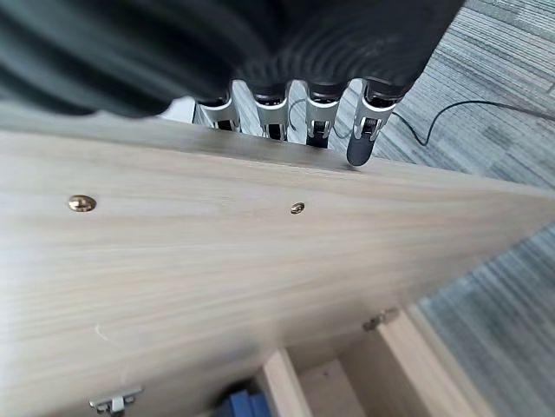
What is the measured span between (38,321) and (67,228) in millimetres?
88

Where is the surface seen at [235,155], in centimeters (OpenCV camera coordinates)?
(-1.2, -2.7, 11.1)

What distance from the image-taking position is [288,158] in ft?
0.41

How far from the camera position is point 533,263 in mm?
541

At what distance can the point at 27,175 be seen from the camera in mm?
89

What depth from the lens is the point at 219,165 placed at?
4.34 inches

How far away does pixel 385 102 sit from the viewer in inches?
4.40

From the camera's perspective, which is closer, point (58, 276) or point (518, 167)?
point (58, 276)

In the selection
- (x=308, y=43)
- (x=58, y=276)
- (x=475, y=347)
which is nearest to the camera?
(x=308, y=43)

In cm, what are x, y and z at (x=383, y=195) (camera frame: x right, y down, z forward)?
(7.6, -1.7, 17.3)

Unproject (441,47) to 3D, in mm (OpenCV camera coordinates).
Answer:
(452, -445, 690)

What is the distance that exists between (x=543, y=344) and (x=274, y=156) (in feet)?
2.42

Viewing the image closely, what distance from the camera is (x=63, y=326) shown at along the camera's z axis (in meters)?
0.17

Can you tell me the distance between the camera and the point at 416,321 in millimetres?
698

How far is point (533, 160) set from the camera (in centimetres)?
53.9

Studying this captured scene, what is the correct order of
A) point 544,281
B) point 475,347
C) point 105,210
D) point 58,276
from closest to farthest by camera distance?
point 105,210, point 58,276, point 544,281, point 475,347

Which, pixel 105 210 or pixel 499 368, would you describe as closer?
pixel 105 210

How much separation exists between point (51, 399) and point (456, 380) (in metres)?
0.77

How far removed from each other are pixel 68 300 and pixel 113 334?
0.07 m

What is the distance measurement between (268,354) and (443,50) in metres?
0.83

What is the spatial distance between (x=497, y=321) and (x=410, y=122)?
21.20 inches

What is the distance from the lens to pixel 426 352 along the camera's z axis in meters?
0.66

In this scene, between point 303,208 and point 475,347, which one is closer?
point 303,208
